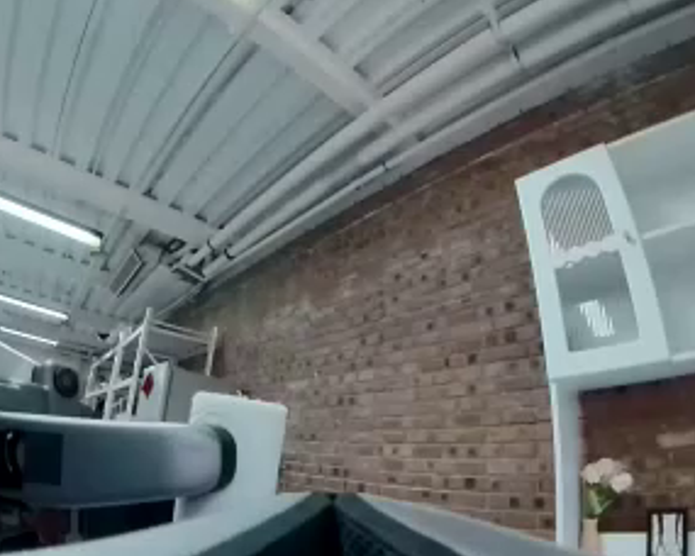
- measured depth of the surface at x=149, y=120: 89 inches
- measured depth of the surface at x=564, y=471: 32 inches
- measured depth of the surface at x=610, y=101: 53 inches
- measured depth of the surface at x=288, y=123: 91 inches
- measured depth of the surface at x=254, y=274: 122 inches
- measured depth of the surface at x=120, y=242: 143 inches
